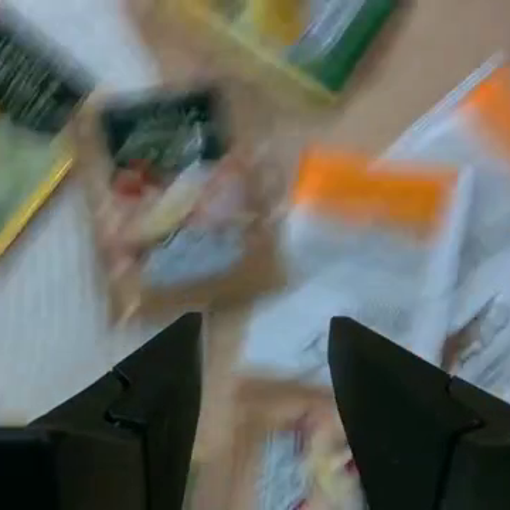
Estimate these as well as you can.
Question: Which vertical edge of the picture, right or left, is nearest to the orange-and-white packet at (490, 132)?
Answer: right

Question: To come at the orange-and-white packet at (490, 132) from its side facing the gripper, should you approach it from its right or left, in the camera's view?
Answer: left

